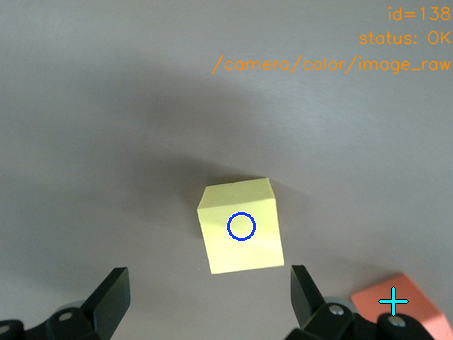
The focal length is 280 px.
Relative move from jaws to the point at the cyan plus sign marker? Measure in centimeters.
17.1 cm to the right, 7.7 cm down, 8.8 cm forward
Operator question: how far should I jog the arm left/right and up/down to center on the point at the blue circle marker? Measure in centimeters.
2.2 cm to the right, 1.0 cm up
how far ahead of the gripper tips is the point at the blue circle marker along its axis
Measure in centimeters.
5.4 cm
